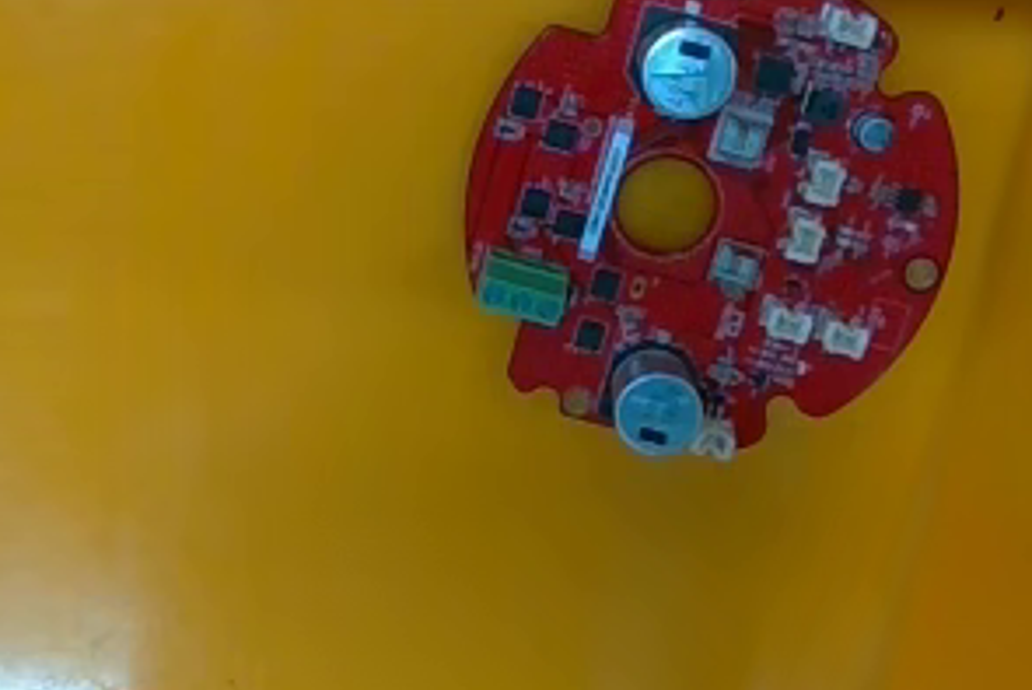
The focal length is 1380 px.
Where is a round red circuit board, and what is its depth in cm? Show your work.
Position in the image: (834, 225)
Opposite edges: (480, 136), (935, 288)
Apparent size = √((935 − 480)² + (288 − 136)²) = 480 px
Real size ≈ 9.2 cm
Depth = focal length × real size ÷ apparent size = 1380 × 9.2 ÷ 480 = 26.4 cm
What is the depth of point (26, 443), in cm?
27.1
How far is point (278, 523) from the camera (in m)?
0.28
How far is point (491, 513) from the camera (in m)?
0.28
